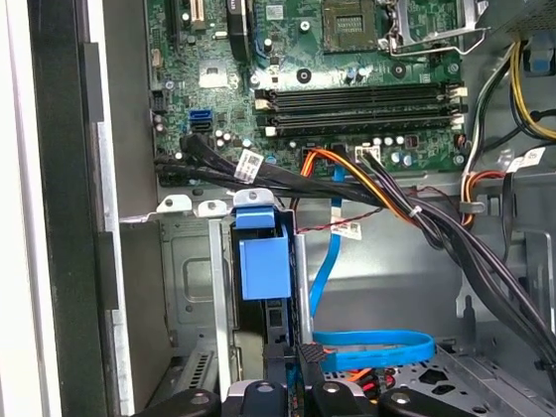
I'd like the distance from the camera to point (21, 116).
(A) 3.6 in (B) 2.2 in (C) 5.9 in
(C)
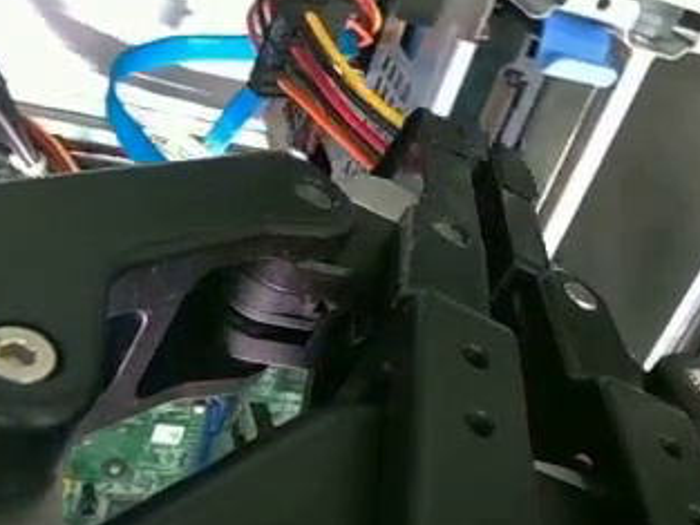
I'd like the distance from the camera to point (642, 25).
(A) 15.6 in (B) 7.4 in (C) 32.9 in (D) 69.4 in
(B)
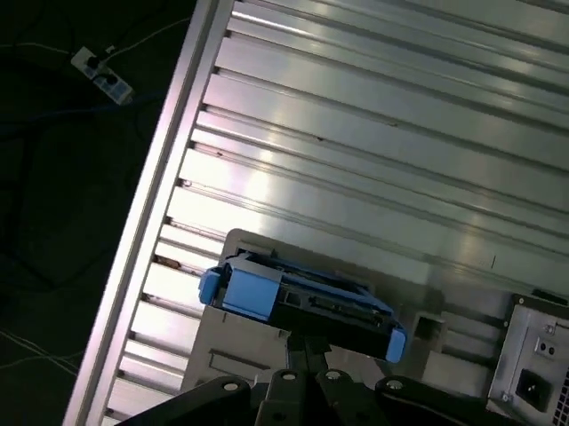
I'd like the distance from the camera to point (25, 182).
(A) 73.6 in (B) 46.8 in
(B)
